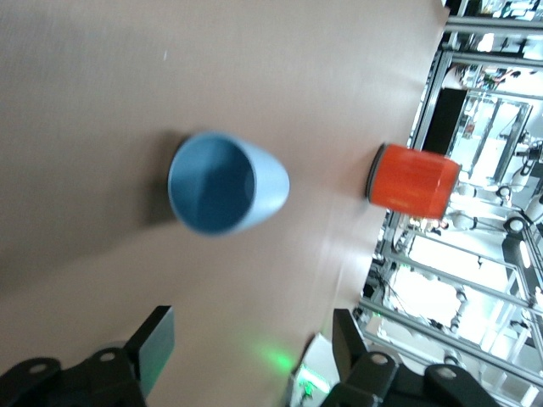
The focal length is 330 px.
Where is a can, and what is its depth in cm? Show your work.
Position in the image: (413, 180)
Endpoints: (402, 213), (420, 151)
Size in the image = √((420 − 402)² + (213 − 151)²) = 65 px
Real size ≈ 16.7 cm
Depth = focal length × real size ÷ size in the image = 330 × 16.7 ÷ 65 = 84.8 cm
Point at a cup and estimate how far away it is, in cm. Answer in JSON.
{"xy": [225, 181], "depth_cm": 30.5}
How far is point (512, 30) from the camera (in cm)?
112.4
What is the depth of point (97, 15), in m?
0.178
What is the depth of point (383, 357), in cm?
11.2
